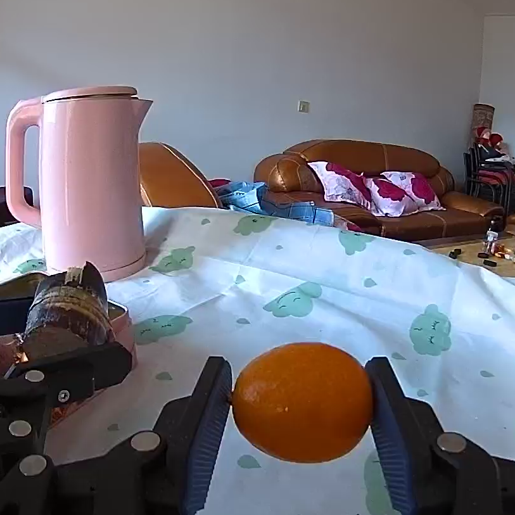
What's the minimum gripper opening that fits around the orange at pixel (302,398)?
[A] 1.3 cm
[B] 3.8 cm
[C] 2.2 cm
B
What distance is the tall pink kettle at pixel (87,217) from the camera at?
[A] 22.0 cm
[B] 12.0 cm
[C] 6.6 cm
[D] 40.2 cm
D
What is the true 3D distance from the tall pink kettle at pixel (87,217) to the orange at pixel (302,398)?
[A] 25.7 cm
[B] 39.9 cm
B
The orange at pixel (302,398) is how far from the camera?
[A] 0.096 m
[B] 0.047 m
A
